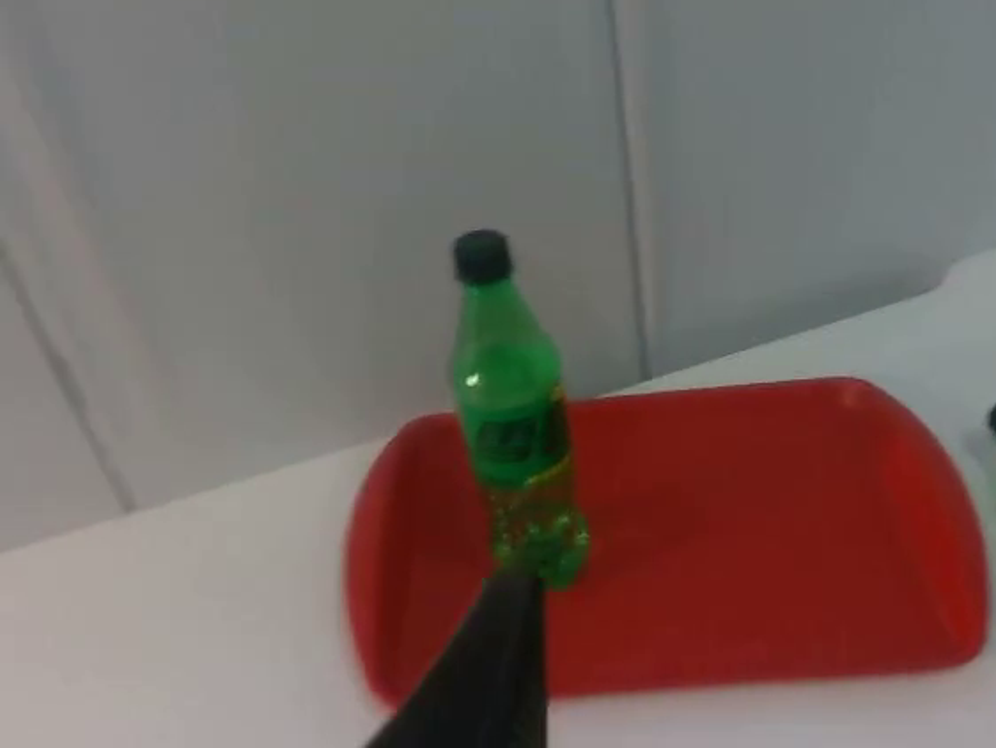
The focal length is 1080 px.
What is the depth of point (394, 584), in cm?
67.0
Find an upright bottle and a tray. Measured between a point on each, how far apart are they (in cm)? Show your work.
Upright bottle: at (511, 413), depth ≈ 57.5 cm
Tray: at (762, 520), depth ≈ 69.8 cm
Offset across the image ≈ 17.2 cm
Depth offset = 69.8 - 57.5 = 12.3 cm
Total distance = √(offset across the image² + depth offset²) = √(17.2² + 12.3²) = 21.1 cm
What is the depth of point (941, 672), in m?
0.597
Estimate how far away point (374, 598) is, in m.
0.646
